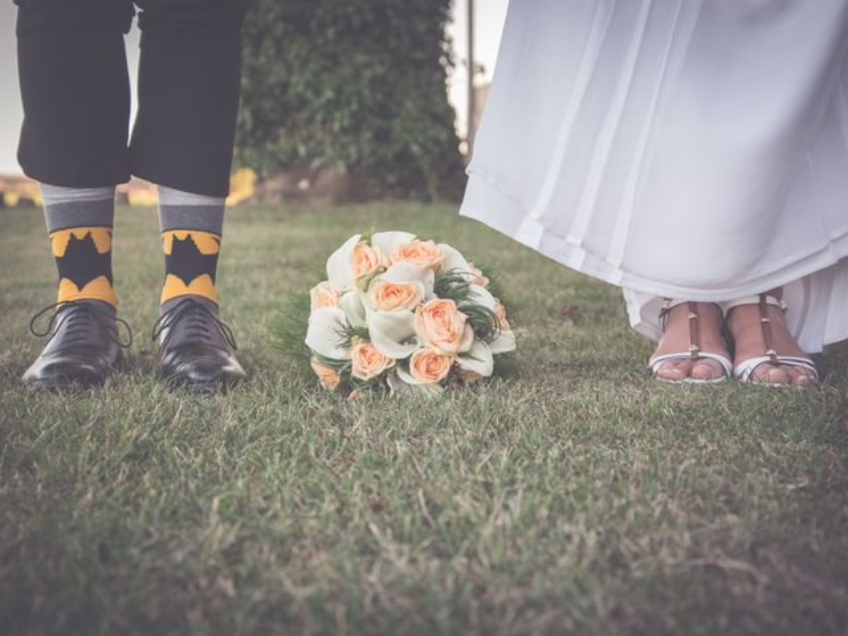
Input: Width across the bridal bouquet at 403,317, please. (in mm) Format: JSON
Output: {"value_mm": 234}
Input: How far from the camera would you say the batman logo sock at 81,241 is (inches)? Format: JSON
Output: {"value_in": 58.1}
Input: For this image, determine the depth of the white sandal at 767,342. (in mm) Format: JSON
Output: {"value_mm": 1480}
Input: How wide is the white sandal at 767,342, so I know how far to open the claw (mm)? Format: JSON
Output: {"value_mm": 95}
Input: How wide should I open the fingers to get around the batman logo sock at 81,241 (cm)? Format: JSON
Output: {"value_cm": 7.5}
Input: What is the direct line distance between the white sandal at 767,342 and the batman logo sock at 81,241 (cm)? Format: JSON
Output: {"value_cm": 86.4}
